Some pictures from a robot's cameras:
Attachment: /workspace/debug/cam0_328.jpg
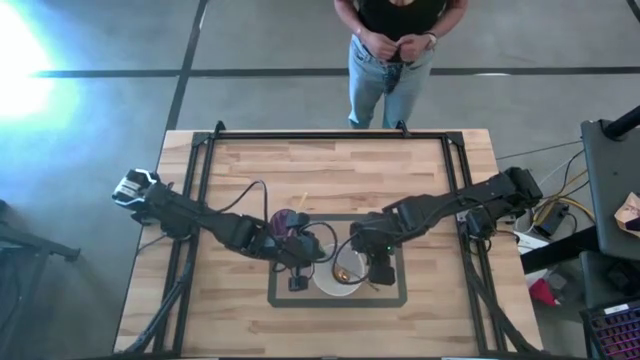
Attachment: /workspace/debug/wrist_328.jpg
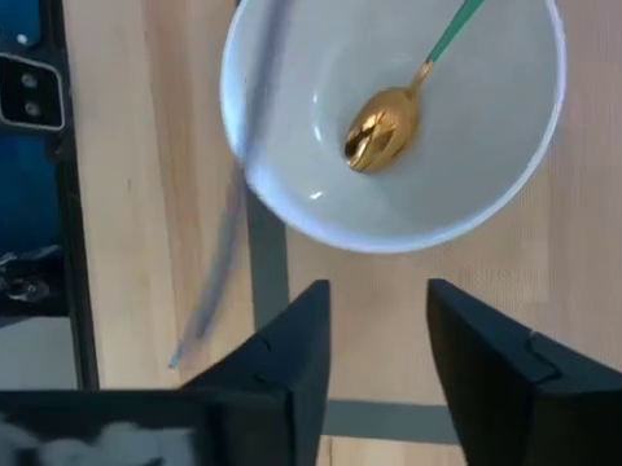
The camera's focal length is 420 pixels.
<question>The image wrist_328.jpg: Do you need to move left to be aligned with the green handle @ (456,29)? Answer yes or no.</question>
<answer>No</answer>
